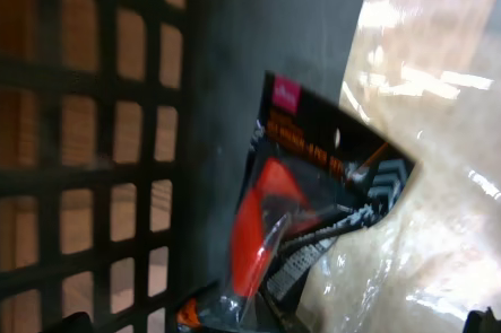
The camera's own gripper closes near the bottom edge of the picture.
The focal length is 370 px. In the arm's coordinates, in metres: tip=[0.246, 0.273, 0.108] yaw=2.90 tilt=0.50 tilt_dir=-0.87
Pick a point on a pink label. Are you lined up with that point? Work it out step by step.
Pink label: pixel (285, 95)
Going straight down, the gripper lands at: (350, 248)
Error right in the picture ≈ -0.030 m
Error up in the picture ≈ 0.069 m
Picture right, in the arm's axes = (cos(yaw), sin(yaw)) = (cos(2.90), sin(2.90)) = (-0.971, 0.239)
Picture up, in the arm's axes = (-sin(yaw), cos(yaw)) = (-0.239, -0.971)
Move = error right * picture right + error up * picture up = -0.030 * (-0.971, 0.239) + 0.069 * (-0.239, -0.971) = (0.013, -0.074) m
New position = tip + move = (0.246, 0.273) + (0.013, -0.074) = (0.259, 0.199) m
Length of the move = sqrt(0.013^2 + (-0.074)^2) = 0.075 m
Lined up (within 0.02 m)? 0.075 >= 0.02, so no
